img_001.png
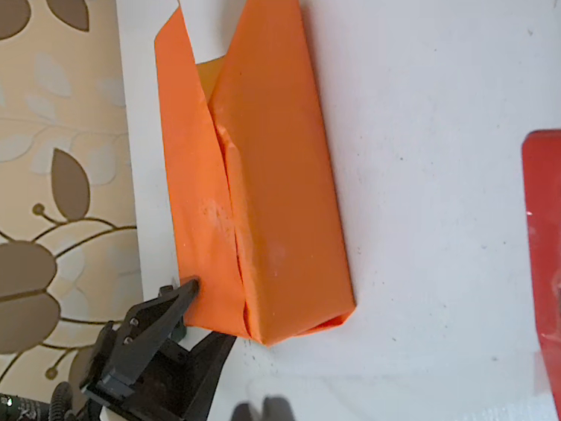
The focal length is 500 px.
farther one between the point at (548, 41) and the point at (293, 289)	The point at (293, 289).
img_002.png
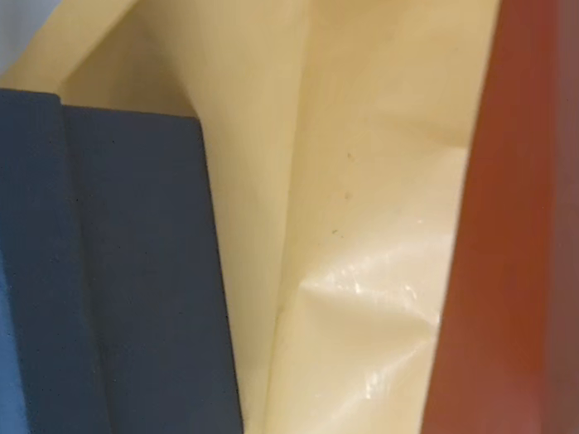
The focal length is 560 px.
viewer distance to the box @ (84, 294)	208 mm.
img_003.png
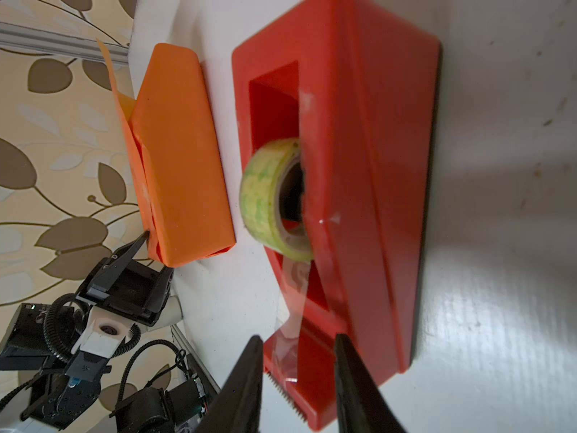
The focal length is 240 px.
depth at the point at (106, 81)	680 mm.
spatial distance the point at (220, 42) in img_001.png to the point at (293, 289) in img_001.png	253 mm.
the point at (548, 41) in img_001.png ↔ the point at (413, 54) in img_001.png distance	75 mm.
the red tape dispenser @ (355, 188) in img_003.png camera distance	79 mm.
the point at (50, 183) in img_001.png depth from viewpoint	781 mm.
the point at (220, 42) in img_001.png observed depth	466 mm.
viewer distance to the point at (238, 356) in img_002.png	226 mm.
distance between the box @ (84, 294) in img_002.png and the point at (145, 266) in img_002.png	22 mm.
